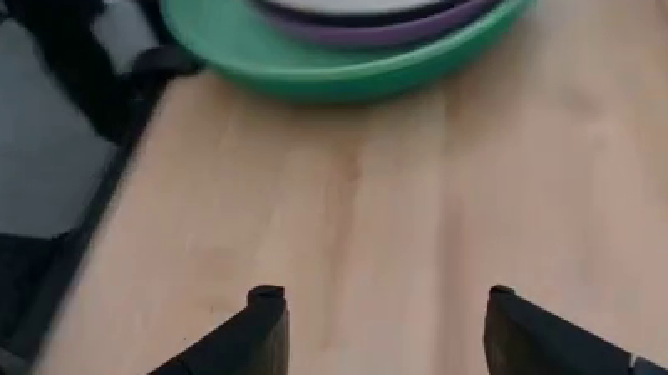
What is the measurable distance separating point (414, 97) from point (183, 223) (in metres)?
0.16

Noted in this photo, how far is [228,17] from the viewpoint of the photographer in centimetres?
37.1

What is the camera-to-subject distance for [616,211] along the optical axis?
25.8cm

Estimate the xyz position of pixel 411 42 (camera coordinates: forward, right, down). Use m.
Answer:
(0.317, 0.045, -0.083)

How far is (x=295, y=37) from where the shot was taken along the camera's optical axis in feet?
1.13

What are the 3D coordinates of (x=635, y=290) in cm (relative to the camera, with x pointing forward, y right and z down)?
(23.1, 13.2, 4.5)

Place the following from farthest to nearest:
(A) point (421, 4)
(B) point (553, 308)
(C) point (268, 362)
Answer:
(A) point (421, 4) > (B) point (553, 308) > (C) point (268, 362)

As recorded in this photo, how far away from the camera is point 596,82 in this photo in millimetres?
316

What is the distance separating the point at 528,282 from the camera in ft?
0.80

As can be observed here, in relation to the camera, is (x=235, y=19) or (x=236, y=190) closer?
(x=236, y=190)

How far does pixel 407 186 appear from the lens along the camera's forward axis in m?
0.29

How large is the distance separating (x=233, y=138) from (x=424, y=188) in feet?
0.43

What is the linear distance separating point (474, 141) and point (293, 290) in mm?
131

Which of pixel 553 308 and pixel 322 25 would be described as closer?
pixel 553 308

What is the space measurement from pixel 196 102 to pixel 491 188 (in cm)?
21.1

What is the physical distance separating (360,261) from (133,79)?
0.812ft

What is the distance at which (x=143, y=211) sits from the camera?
0.33m

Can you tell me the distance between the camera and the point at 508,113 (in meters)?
0.32

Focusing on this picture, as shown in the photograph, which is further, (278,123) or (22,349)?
(278,123)

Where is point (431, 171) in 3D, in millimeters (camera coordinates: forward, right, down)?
(299, 53, -8)

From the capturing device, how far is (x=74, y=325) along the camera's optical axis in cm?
28.1

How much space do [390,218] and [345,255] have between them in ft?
0.10

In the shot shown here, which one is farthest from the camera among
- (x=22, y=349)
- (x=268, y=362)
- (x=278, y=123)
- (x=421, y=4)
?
(x=278, y=123)
